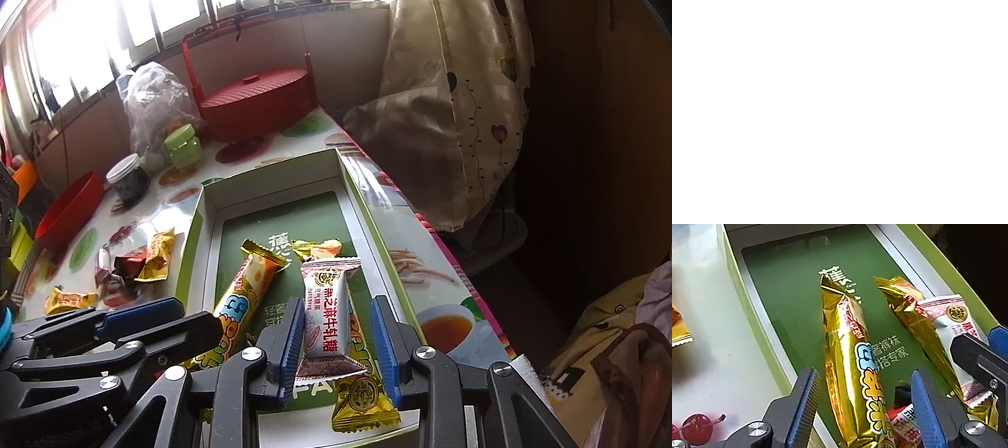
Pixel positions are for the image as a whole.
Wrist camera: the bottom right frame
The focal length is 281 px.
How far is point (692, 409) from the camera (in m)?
0.13
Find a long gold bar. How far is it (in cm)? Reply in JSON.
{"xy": [860, 385], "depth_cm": 13.4}
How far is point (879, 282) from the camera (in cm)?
21.0
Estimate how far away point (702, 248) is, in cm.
19.4
